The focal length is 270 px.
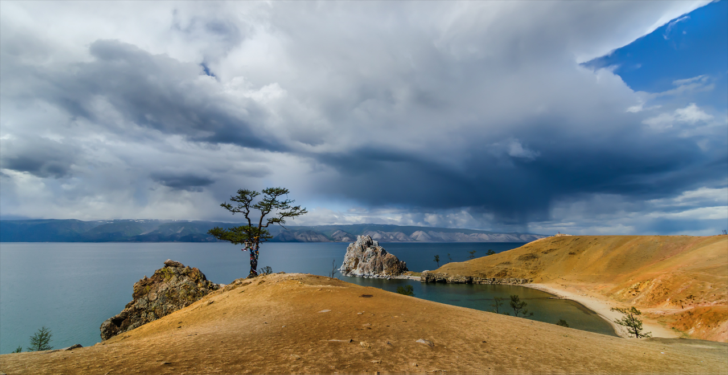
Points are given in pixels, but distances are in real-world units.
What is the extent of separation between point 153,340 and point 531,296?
84757 mm

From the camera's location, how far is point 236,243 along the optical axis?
3089cm

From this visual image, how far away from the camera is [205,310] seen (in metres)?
17.7

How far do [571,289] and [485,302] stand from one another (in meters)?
29.4

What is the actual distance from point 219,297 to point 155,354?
13.2 metres

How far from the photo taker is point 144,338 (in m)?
11.0

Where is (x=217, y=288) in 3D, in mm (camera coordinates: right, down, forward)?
(-14112, 9709, 26406)

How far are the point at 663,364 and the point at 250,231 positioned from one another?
106 ft

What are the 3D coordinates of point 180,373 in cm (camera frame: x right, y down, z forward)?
(-456, 461, 684)

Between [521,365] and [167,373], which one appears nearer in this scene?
[167,373]

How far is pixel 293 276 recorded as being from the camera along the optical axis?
2297 centimetres

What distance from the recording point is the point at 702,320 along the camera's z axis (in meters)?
30.0

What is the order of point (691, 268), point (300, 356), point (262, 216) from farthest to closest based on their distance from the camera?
point (691, 268)
point (262, 216)
point (300, 356)

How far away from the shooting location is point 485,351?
10148 millimetres

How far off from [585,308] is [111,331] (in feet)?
246

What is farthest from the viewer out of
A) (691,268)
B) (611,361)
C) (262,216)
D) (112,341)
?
(691,268)

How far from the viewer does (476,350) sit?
10.2 metres

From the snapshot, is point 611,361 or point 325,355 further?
point 611,361

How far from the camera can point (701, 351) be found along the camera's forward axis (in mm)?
13898

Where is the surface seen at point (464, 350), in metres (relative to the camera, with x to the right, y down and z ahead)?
(3.64, 5.92, 9.98)

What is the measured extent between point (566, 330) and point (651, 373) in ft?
24.4

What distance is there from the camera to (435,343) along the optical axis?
10555 mm

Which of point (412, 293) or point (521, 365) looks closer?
point (521, 365)
